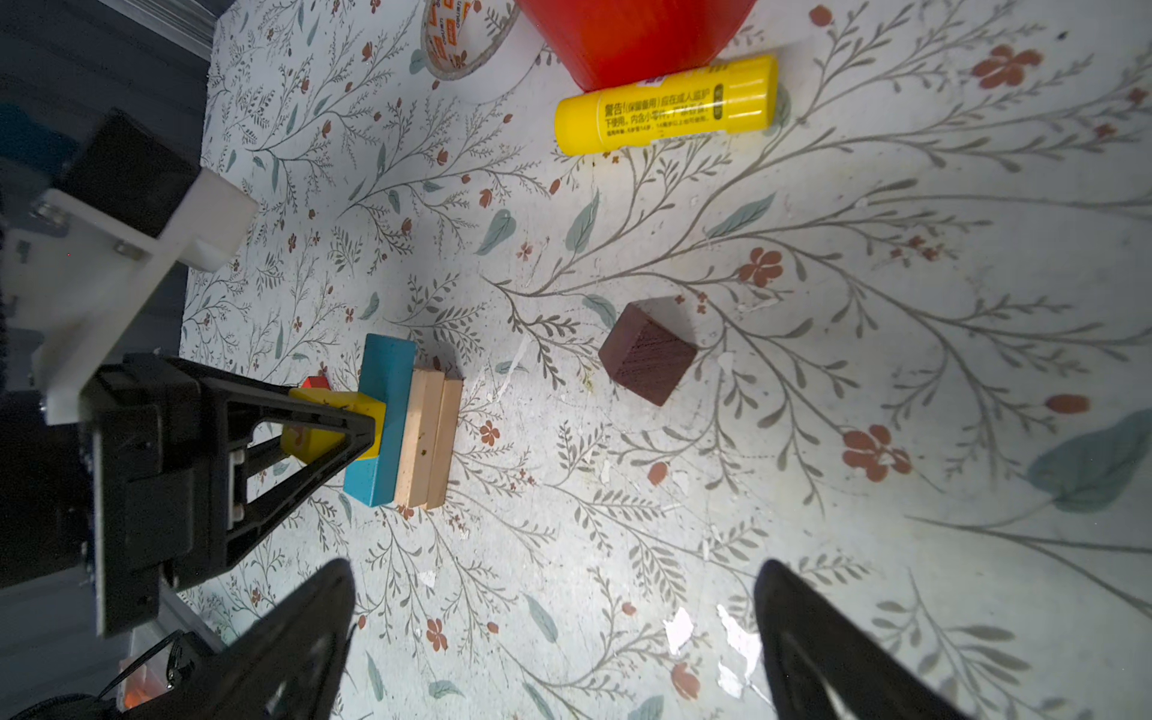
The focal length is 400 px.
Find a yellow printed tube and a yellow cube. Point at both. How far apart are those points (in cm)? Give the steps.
Yellow printed tube: at (714, 98), depth ≈ 16.0 cm
Yellow cube: at (306, 443), depth ≈ 19.6 cm
Gap in the image plane ≈ 22.9 cm
Depth gap = 19.6 - 16.0 = 3.6 cm
Total distance = √(gap in the image plane² + depth gap²) = √(22.9² + 3.6²) = 23.2 cm
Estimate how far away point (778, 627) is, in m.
0.087
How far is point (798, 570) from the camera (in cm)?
15.2
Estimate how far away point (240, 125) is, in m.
0.487
